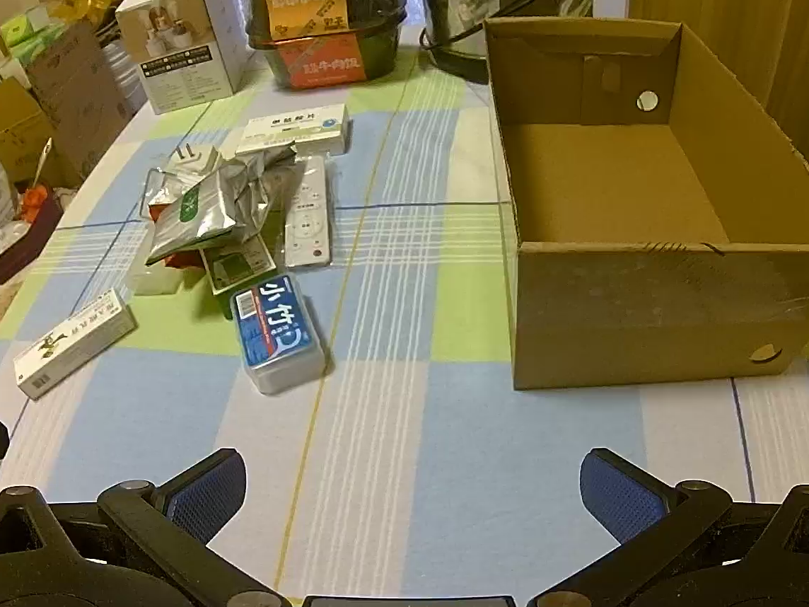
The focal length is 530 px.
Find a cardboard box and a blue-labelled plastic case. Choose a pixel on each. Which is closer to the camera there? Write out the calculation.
Cardboard box: at (658, 289), depth: about 26.5 cm
Blue-labelled plastic case: at (279, 335), depth: about 36.7 cm
Comparison: 26.5 < 36.7
Answer: cardboard box
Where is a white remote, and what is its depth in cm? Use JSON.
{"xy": [309, 211], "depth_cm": 47.5}
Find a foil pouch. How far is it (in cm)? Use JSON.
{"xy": [205, 208], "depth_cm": 38.1}
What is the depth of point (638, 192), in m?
0.457
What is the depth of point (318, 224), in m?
0.466
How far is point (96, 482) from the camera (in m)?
0.341
